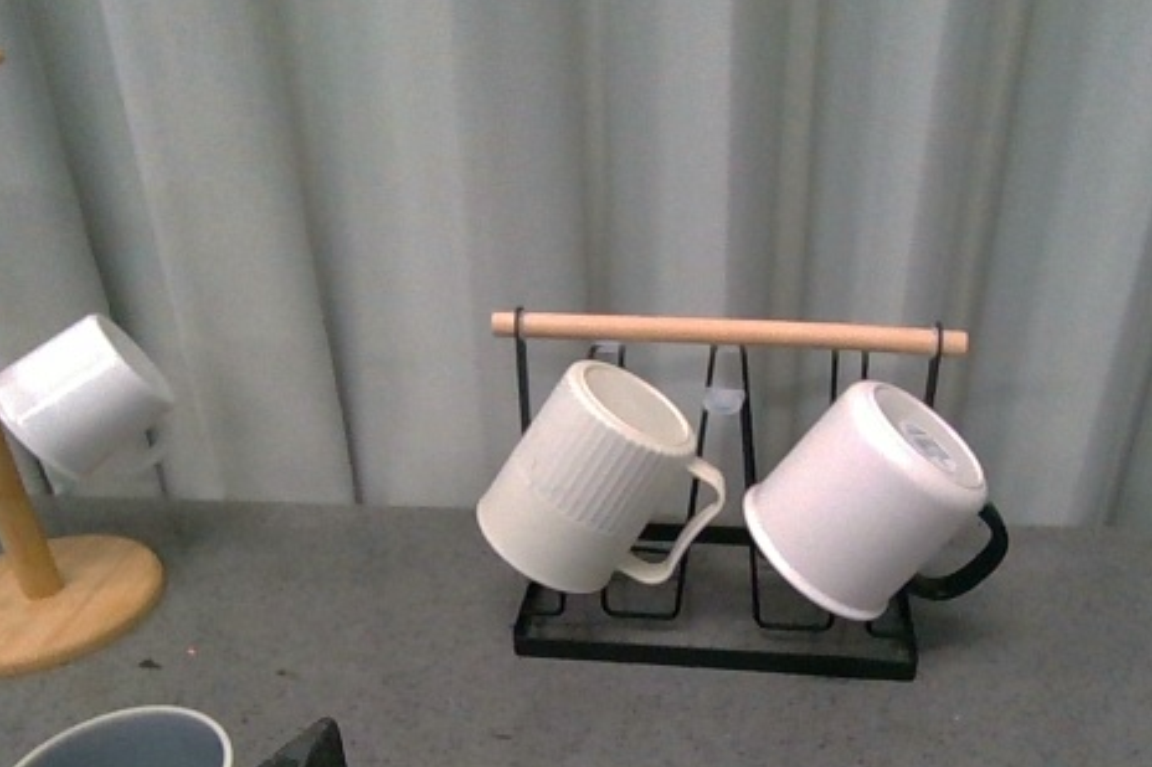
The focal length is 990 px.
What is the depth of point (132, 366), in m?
0.540
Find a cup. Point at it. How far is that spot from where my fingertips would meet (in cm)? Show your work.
Where the fingertips would meet: pixel (730, 745), depth: about 10.0 cm
Cup: pixel (564, 512), depth: about 48.8 cm
Ahead = object depth - fingertip depth = 48.8 - 10.0 = 38.8 cm
Right of the fingertips: about -5.1 cm
Down from the fingertips: about -2.8 cm
Total distance = sqrt(ahead^2 + right^2 + down^2) = sqrt(38.8^2 + (-5.1)^2 + (-2.8)^2) = 39.2 cm
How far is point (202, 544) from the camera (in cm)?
66.2
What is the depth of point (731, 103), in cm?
55.9
